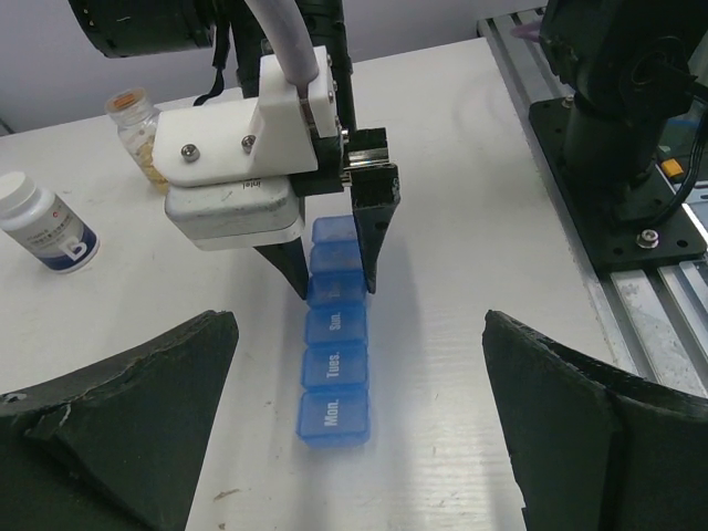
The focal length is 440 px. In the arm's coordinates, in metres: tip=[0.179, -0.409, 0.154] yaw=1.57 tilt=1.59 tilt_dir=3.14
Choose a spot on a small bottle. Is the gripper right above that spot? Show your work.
Small bottle: at (40, 221)
Spot straight below the gripper: (407, 449)
Error right in the image ~ -0.289 m
Error up in the image ~ 0.181 m
Image right, in the arm's axes = (cos(yaw), sin(yaw)) = (cos(1.57), sin(1.57)) = (0.001, 1.000)
Image up, in the arm's axes = (-sin(yaw), cos(yaw)) = (-1.000, 0.001)
Move = error right * image right + error up * image up = -0.289 * (0.001, 1.000) + 0.181 * (-1.000, 0.001) = (-0.181, -0.289) m
Target = tip + move = (0.179, -0.409) + (-0.181, -0.289) = (-0.002, -0.698) m
Length of the move = sqrt((-0.181)**2 + (-0.289)**2) = 0.341 m
Lined up (within 0.02 m)? 0.341 >= 0.02, so no
